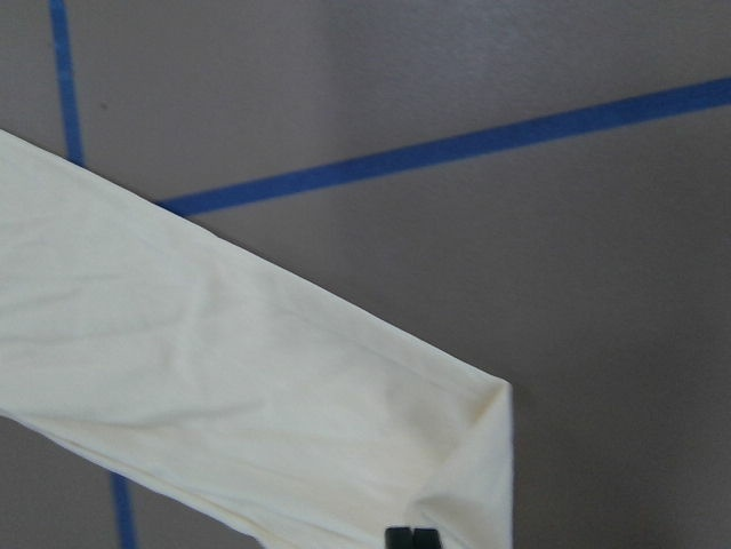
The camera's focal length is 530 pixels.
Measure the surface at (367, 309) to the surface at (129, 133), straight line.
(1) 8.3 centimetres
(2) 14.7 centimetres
2
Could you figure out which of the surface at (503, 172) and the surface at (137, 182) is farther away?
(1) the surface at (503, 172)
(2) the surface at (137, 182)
2
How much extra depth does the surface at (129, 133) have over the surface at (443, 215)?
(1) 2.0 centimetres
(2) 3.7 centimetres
2
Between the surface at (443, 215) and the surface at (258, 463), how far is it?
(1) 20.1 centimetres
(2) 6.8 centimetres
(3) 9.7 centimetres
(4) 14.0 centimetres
4
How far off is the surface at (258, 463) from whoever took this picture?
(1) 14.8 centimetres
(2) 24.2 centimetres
2
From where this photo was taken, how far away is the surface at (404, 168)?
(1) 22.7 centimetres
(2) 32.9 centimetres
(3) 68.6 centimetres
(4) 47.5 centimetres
1
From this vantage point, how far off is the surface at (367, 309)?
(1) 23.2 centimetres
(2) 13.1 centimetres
1
